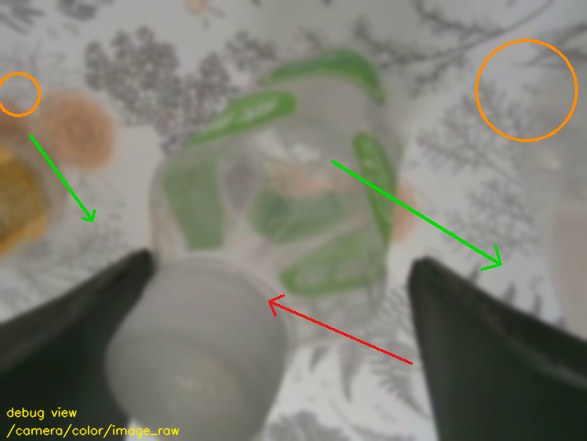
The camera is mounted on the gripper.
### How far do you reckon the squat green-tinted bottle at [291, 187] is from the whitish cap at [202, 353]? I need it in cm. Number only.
4.3

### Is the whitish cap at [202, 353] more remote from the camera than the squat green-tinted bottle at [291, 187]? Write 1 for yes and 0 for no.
0

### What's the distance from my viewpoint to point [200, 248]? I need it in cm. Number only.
11.7

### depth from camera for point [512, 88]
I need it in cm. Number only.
21.5

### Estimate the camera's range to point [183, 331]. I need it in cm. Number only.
10.2

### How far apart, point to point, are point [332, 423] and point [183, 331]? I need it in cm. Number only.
24.7

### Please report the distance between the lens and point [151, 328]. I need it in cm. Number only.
10.3

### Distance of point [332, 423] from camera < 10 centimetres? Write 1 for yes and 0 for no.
0

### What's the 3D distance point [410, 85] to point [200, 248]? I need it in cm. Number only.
13.9

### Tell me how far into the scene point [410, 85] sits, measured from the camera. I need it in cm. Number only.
22.4

